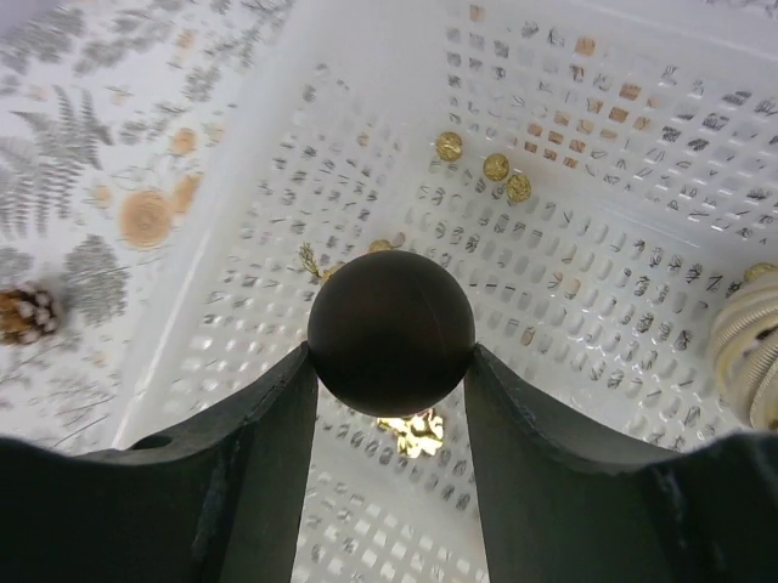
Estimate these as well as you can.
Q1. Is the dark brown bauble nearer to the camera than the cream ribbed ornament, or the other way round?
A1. the dark brown bauble

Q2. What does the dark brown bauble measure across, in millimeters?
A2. around 47 millimetres

